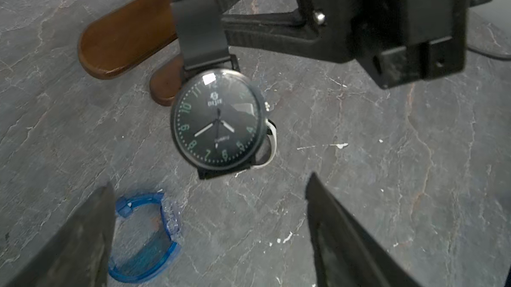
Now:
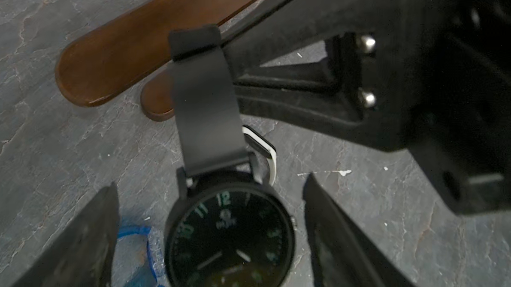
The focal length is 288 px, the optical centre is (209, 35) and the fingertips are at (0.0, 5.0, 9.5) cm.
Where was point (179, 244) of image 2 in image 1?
[180, 117]
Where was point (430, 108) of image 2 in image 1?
[364, 19]
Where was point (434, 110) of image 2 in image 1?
[367, 20]
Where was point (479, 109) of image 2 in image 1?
[386, 2]
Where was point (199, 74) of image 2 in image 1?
[194, 8]
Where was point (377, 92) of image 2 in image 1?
[324, 10]
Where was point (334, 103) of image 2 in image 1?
[299, 31]
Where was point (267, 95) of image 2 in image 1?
[247, 28]
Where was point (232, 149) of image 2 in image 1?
[217, 48]
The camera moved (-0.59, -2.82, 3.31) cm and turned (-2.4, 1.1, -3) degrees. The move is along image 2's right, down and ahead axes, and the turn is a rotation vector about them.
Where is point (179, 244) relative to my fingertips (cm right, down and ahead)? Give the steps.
Same point in image 1: (180, 117)
Lens distortion: small
With the camera's turn undone = (180, 117) rotated by (2.4, -1.1, 3) degrees = (171, 103)
Parallax in y = 103 - 244 = -141 px
Pixels from centre = 103 - 35 = 68 px
Depth = (focal length * move down - pixels from centre * move ahead) / parallax = (288 * (-2.82) - 68 * 3.31) / (-141) = (-812.16 - 225.08) / (-141) = -1037.24 / (-141) = 7.4 cm
Right of the camera ≈ -0.8 cm
Down from the camera ≈ 5.0 cm
Offset = (right, down, depth) - fingertips = (-0.8, 5.0, 7.4) - (0.0, 5.0, 9.5) = (-0.8, 0.0, -2.1) cm
Between the fingers? yes
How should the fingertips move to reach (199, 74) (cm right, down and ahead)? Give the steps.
Same point in image 1: (194, 8)
Lens distortion: small
With the camera's turn undone = (194, 8) rotated by (2.4, -1.1, 3) degrees = (190, -5)
Parallax in y = -5 - 74 = -79 px
Pixels from centre = -5 - 35 = -40 px
Depth = (focal length * move down - pixels from centre * move ahead) / parallax = (288 * (-2.82) - (-40) * 3.31) / (-79) = (-812.16 - (-132.4)) / (-79) = -679.76 / (-79) = 8.6 cm
Right of the camera = (x - centre x) * depth / focal length = (199 - 209) * 8.6 / 288 = -0.3 cm
Down from the camera = (y - centre y) * depth / focal length = (74 - 35) * 8.6 / 288 = 1.2 cm
Offset = (right, down, depth) - fingertips = (-0.3, 1.2, 8.6) - (0.0, 5.0, 9.5) = (-0.3, -3.8, -0.9) cm
Between the fingers? no
